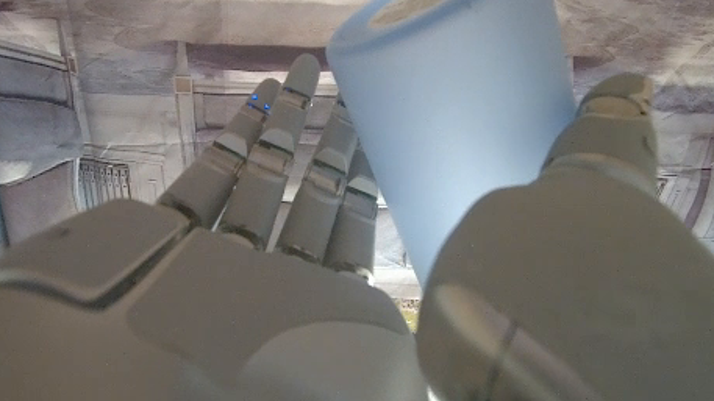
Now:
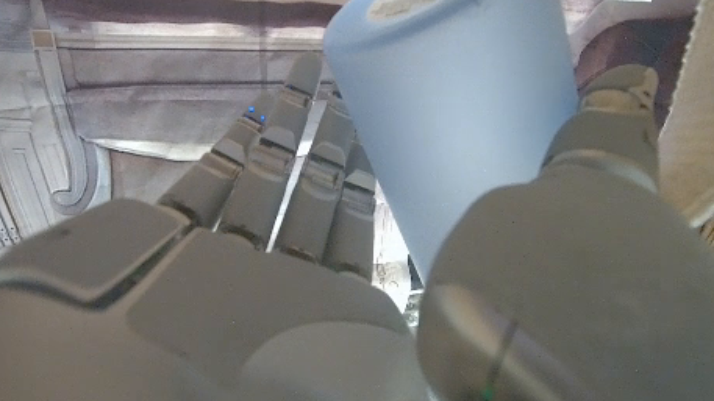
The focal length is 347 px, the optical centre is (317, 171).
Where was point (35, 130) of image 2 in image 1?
[166, 164]
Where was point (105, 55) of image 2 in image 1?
[231, 100]
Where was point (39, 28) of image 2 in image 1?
[181, 75]
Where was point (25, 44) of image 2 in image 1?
[169, 89]
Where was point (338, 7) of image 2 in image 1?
hidden
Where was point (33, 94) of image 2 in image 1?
[169, 132]
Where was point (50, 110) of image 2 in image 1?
[180, 146]
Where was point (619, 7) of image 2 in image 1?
out of view
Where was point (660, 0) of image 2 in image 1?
out of view
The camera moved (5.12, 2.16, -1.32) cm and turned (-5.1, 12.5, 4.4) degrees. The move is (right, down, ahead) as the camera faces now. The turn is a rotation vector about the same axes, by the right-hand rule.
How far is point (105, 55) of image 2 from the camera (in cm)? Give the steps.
Same point in image 1: (231, 100)
Lens distortion: small, but non-square pixels can throw off triangulation
Depth: about 50.7 cm
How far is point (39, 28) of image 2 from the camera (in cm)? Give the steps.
Same point in image 1: (181, 75)
Lens distortion: small, but non-square pixels can throw off triangulation
Depth: about 47.7 cm
